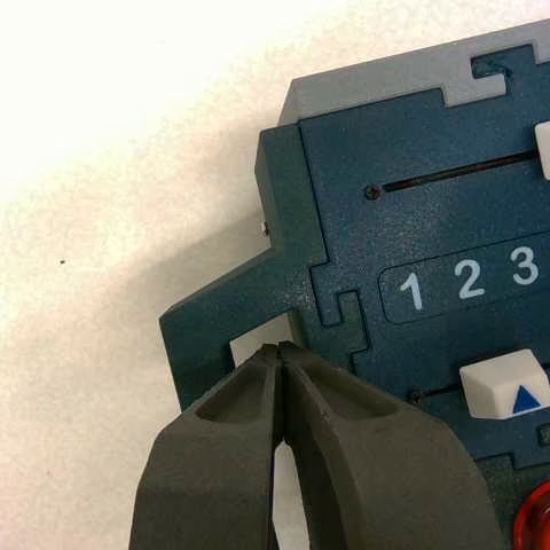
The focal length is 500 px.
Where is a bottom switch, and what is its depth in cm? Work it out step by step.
Pixel: (505, 380)
Endpoints: (465, 398), (545, 375)
Size in the image = √((545 − 465)² + (398 − 375)²) = 83 px
True size ≈ 2.1 cm
Distance = focal length × true size / size in the image = 500 × 2.1 / 83 = 12.7 cm
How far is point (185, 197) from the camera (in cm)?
19.5
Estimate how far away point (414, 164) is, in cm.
13.1
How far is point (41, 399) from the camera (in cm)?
20.7
